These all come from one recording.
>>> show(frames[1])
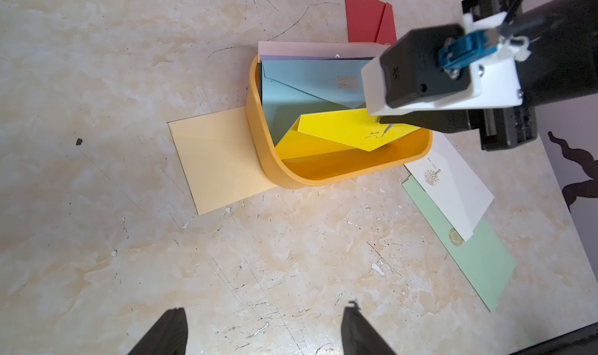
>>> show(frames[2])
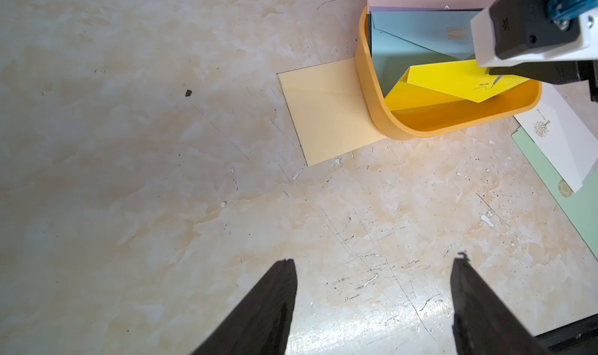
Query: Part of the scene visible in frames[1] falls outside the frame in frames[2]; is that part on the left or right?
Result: Right.
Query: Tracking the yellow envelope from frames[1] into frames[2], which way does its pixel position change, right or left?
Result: Right.
